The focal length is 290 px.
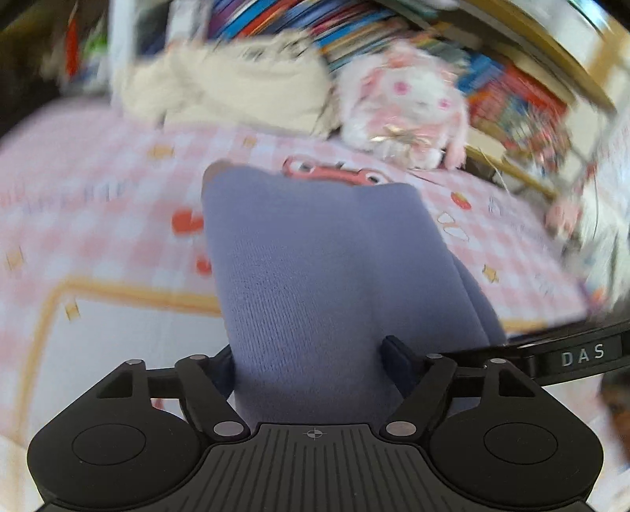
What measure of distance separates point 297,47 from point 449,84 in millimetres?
230

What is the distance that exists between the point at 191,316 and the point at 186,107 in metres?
0.301

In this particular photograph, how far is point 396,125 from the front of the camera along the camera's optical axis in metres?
0.346

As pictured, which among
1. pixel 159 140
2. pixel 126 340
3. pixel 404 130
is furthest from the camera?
pixel 404 130

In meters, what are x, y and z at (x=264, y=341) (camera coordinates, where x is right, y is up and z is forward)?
(-0.020, -0.027, 0.110)

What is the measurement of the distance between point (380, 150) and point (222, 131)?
0.214 m

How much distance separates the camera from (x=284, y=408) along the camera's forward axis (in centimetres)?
10.2

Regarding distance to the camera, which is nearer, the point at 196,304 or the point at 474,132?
the point at 196,304

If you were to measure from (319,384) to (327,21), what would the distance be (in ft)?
1.639

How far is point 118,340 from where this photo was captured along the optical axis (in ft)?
0.517

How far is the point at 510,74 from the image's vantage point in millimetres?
378

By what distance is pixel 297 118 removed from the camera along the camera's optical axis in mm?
358

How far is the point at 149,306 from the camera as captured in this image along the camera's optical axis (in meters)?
0.179

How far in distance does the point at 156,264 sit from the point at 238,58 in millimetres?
329

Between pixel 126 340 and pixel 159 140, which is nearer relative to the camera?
pixel 126 340

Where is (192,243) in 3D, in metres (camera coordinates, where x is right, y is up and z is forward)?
(-0.099, 0.022, 0.220)

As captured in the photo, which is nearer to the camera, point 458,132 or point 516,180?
point 458,132

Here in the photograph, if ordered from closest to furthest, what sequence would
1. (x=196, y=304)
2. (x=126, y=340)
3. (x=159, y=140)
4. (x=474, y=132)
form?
(x=126, y=340), (x=196, y=304), (x=159, y=140), (x=474, y=132)

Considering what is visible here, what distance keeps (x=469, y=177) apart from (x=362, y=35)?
1.024 feet

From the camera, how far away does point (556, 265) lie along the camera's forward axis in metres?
0.387

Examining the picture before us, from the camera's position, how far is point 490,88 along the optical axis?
40.4 centimetres

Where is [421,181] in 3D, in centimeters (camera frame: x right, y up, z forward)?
(14.9, 12.7, 38.6)

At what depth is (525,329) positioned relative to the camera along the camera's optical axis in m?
0.266
